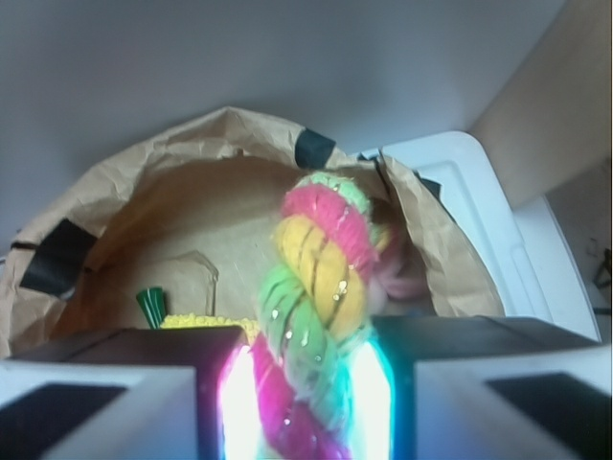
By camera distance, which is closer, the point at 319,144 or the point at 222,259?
the point at 319,144

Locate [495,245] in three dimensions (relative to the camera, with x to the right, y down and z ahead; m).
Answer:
(0.151, 0.008, 0.227)

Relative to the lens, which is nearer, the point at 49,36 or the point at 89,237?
the point at 49,36

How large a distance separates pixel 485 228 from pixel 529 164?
0.175 ft

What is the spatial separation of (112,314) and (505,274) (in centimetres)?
28.2

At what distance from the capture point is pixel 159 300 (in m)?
0.216

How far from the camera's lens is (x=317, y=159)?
14.5cm

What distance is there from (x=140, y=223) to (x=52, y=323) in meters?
0.087

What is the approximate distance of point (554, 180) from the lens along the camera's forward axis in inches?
7.49

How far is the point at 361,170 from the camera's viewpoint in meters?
0.138

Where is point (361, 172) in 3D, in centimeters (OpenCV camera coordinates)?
(3.2, -2.8, 14.2)

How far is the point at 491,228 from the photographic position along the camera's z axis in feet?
0.755

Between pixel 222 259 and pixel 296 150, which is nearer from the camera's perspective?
pixel 296 150

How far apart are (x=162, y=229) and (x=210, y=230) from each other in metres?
0.034

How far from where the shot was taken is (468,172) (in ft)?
0.791

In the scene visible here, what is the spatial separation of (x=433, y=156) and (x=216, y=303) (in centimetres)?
19.8

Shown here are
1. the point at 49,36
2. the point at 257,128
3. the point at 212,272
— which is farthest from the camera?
the point at 212,272

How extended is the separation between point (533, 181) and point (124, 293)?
0.973 feet

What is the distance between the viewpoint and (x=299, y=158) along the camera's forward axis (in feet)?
0.493

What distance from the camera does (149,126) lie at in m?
0.162

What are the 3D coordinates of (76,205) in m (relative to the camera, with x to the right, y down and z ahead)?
(-0.106, -0.014, 0.151)

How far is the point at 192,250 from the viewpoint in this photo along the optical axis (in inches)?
9.05

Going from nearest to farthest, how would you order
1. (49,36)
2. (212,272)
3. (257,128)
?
(49,36) < (257,128) < (212,272)
